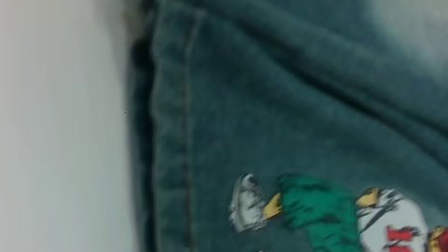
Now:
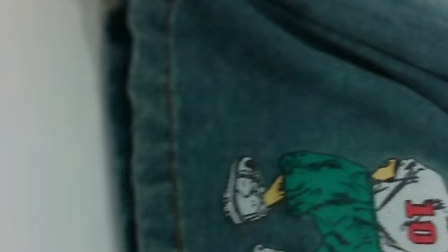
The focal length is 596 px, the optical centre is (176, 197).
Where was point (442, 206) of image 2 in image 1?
[419, 233]
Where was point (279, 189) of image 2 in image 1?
[277, 205]
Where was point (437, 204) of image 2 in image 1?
[415, 231]
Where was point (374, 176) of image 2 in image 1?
[359, 201]
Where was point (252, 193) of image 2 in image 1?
[254, 206]
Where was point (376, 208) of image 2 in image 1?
[361, 230]
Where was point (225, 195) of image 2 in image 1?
[231, 206]
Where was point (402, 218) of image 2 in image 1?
[383, 240]
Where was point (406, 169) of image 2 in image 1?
[387, 197]
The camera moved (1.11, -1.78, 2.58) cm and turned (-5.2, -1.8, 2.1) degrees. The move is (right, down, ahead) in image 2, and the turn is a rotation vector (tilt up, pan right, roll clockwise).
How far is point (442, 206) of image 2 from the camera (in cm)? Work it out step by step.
Match in image 1: (419, 233)
Lens distortion: small
With the camera's turn undone = (419, 233) rotated by (5.2, 1.8, -2.1) degrees = (441, 170)
Disparity in y = 170 - 206 = -36 px
Pixels from centre = 170 - 197 = -27 px
Depth = (focal length × move down - pixels from centre × move ahead) / disparity = (596 × (-1.78) - (-27) × 2.58) / (-36) = (-1060.88 - (-69.66)) / (-36) = -991.22 / (-36) = 27.5 cm
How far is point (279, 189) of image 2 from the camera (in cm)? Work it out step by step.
Match in image 1: (277, 205)
Lens distortion: small
With the camera's turn undone = (277, 205) rotated by (5.2, 1.8, -2.1) degrees = (296, 147)
Disparity in y = 147 - 189 = -42 px
Pixels from centre = 147 - 197 = -50 px
Depth = (focal length × move down - pixels from centre × move ahead) / disparity = (596 × (-1.78) - (-50) × 2.58) / (-42) = (-1060.88 - (-129)) / (-42) = -931.88 / (-42) = 22.2 cm
